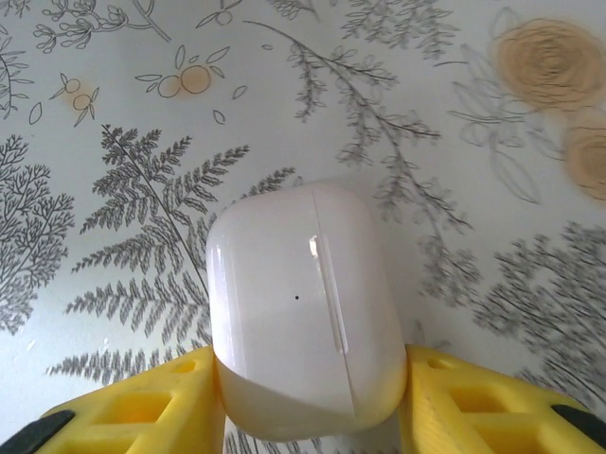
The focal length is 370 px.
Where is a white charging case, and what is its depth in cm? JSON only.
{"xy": [308, 342], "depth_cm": 7.9}
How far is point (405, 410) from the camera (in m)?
0.087
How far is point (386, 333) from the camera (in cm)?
8.1
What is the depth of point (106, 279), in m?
0.116
